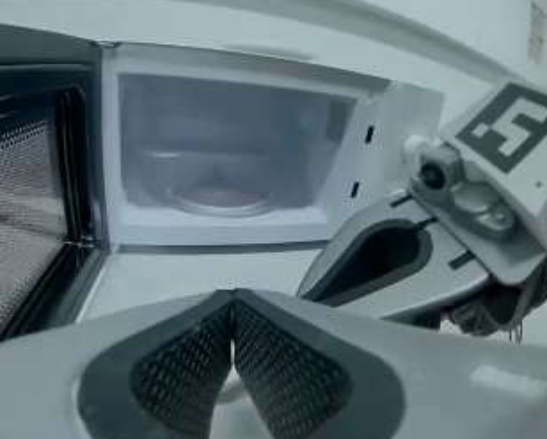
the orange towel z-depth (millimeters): Not in this picture.
